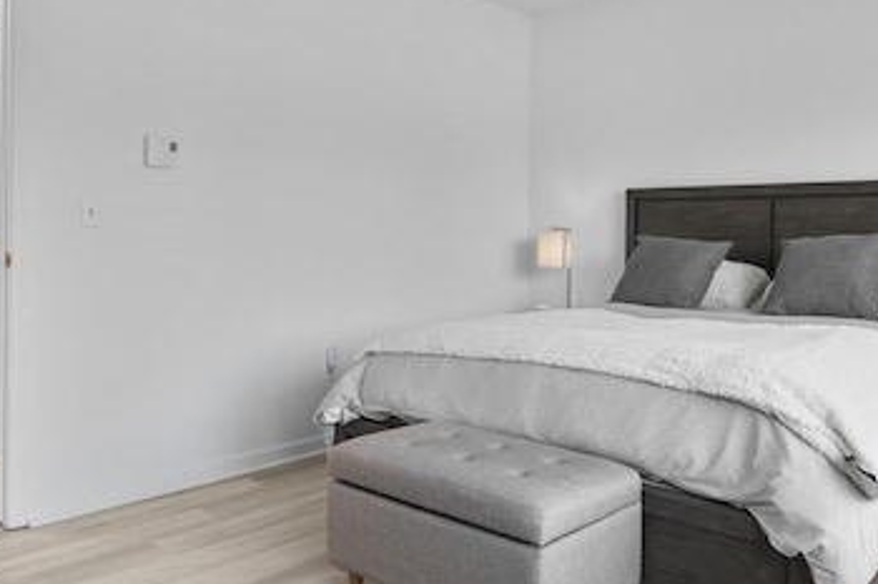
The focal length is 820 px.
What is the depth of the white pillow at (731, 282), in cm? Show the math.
Edges: (700, 306), (769, 276)
Real size ~ 35.5 cm
Apparent size = sqrt((769 - 700)**2 + (306 - 276)**2) = 75 px
Depth = focal length * real size / apparent size = 820 * 35.5 / 75 = 388.1 cm
